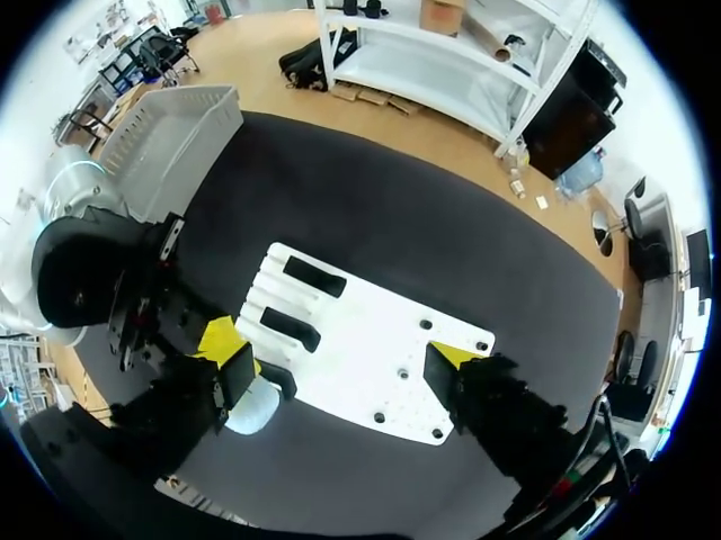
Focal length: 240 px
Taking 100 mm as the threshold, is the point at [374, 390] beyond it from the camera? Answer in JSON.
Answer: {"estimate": true}
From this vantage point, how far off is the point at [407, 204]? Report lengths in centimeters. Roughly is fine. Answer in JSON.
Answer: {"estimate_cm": 28}
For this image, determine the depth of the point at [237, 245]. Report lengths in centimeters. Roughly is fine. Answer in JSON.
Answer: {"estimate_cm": 28}
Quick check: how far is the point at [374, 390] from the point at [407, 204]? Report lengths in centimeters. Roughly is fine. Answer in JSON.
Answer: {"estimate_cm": 23}
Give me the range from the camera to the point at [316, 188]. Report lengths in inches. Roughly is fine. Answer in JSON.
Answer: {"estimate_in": 12}
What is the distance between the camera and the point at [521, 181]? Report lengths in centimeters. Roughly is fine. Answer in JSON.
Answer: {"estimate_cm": 104}
